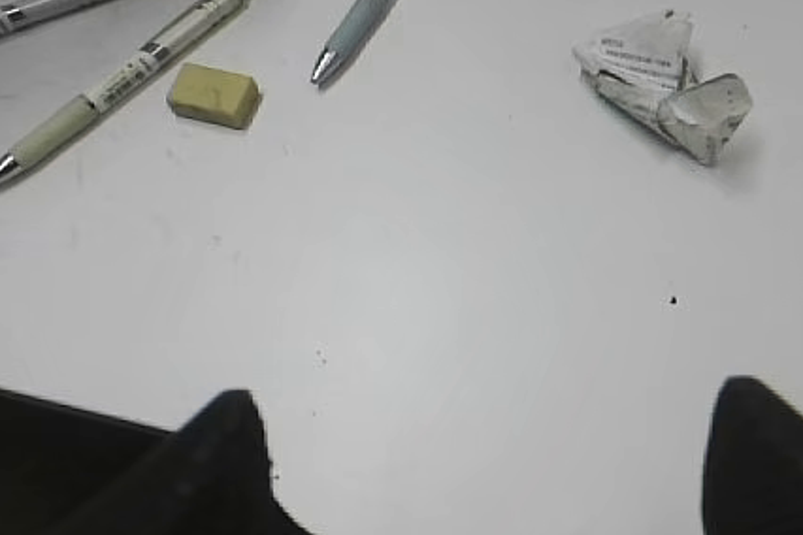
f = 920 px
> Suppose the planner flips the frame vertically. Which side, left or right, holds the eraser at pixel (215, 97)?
left
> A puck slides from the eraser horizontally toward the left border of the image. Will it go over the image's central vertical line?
no
